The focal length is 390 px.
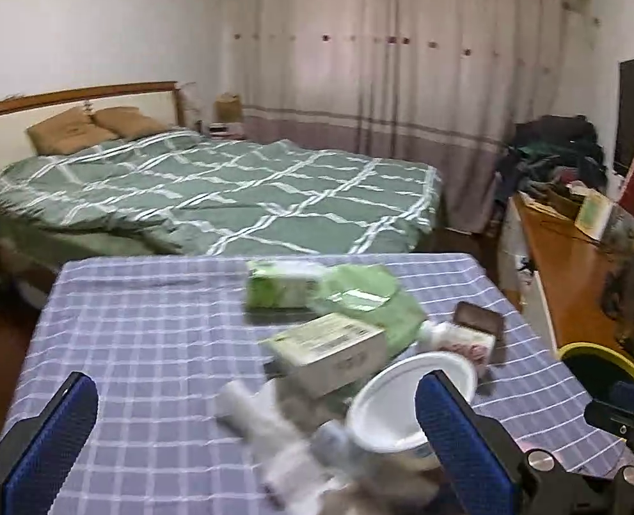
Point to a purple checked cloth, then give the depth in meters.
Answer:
[140, 334], 0.414 meters

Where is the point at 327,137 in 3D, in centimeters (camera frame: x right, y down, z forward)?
(10.7, -102.1, 325.7)

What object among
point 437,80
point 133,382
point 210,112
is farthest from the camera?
point 210,112

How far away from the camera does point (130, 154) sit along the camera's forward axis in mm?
1998

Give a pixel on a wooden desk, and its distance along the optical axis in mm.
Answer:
[568, 265], 1227 mm

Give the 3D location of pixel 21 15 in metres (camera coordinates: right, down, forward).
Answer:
(-1.654, -1.483, 1.497)

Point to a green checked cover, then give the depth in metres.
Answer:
(229,194), 1.493 metres

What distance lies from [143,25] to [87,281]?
283.0cm

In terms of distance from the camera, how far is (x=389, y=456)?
0.813 feet

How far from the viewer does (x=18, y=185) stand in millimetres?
1471

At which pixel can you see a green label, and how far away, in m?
[329,350], 0.321 m

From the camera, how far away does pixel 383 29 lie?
2.780 meters

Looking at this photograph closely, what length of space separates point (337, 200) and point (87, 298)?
3.799 feet

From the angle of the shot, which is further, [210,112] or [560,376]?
[210,112]

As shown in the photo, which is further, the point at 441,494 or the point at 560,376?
the point at 560,376

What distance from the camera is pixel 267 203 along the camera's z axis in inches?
55.57

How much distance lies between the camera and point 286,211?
1.357 m

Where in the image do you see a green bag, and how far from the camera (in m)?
(364, 296), 0.457 m

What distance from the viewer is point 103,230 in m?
1.181

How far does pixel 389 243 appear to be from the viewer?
1.143 m

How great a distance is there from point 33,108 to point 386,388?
2.437m

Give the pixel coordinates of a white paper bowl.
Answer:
(409, 405)

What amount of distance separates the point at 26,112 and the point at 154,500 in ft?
7.780
